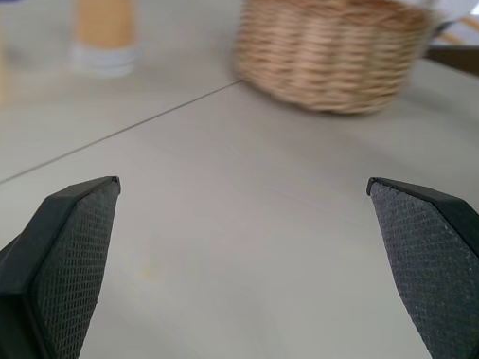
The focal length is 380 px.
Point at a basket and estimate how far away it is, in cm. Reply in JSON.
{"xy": [333, 59], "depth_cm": 35.8}
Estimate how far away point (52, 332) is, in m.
0.063
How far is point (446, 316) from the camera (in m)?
0.070
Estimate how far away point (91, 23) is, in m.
0.381
